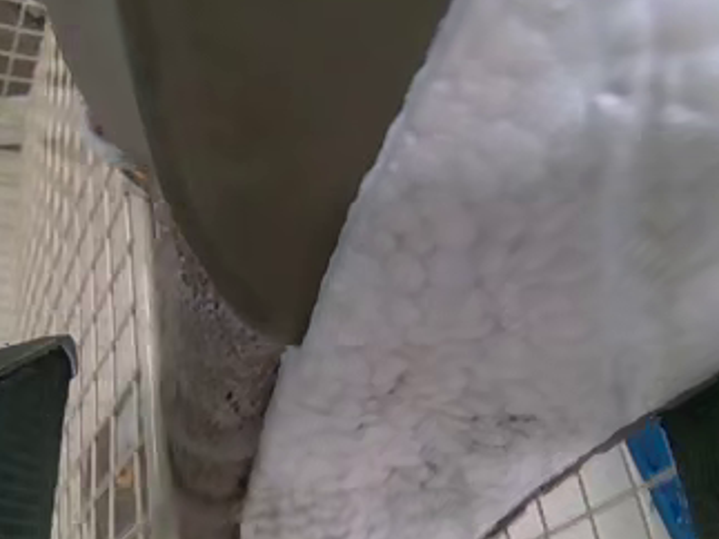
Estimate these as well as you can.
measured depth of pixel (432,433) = 3.4 in
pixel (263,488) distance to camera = 3.6 in
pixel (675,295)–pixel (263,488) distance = 1.8 in
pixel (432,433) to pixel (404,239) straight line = 1.1 in
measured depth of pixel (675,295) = 2.9 in
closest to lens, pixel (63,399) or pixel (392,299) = pixel (392,299)
